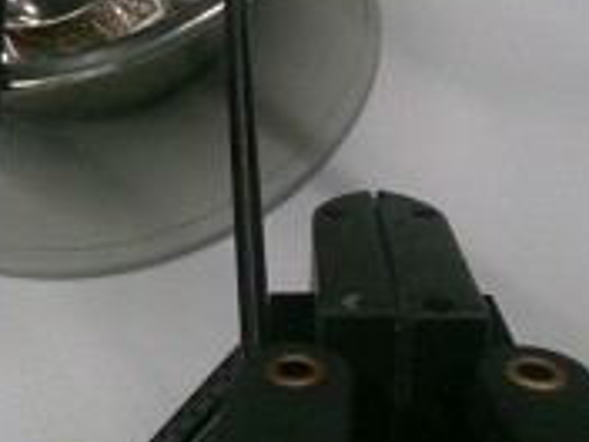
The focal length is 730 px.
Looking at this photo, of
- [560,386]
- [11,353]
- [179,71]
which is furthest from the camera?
[179,71]

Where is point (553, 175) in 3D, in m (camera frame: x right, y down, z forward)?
(0.066, -0.012, 0.185)

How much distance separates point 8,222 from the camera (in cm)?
18.3

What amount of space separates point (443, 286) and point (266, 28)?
146mm

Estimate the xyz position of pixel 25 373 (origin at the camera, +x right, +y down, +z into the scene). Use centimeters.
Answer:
(-6.2, 3.5, 16.7)

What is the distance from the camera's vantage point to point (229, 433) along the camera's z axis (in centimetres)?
6.3

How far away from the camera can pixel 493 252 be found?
175 mm

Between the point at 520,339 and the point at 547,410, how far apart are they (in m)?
0.103

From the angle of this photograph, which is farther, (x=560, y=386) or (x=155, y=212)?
(x=155, y=212)

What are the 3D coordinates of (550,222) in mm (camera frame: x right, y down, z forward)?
(63, 0, 179)

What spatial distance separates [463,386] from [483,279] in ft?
0.325

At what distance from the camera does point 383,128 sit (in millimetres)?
196

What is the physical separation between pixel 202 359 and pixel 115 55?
7.0cm

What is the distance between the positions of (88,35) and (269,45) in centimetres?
5.3

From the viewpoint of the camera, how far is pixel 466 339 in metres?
0.076

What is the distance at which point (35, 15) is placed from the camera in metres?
0.213

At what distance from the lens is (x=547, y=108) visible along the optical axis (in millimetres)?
196

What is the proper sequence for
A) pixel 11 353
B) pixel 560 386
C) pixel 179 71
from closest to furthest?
pixel 560 386, pixel 11 353, pixel 179 71

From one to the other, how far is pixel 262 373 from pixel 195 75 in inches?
5.53

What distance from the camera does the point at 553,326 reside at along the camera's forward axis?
165 millimetres

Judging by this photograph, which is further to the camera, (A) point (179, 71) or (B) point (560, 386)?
(A) point (179, 71)

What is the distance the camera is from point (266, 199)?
0.600ft
